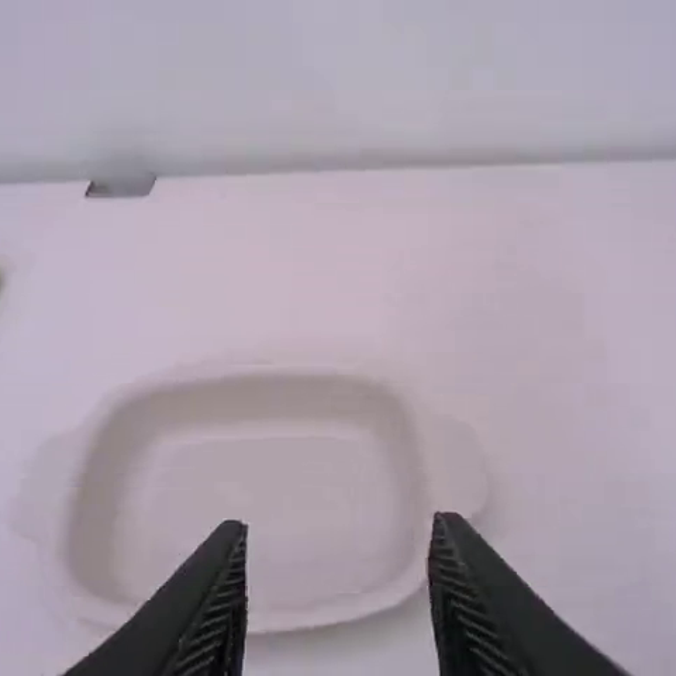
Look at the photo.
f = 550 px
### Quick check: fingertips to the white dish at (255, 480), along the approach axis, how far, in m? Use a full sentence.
The axial distance from the jaws to the white dish at (255, 480) is 0.186 meters.

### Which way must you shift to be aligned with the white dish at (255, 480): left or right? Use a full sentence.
The lateral correction needed for the white dish at (255, 480) is to the left.

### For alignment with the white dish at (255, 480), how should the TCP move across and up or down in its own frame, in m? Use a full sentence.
Aligning the claw with the white dish at (255, 480) in the gripper's own frame takes 0.050 meters left and 0.141 meters down.

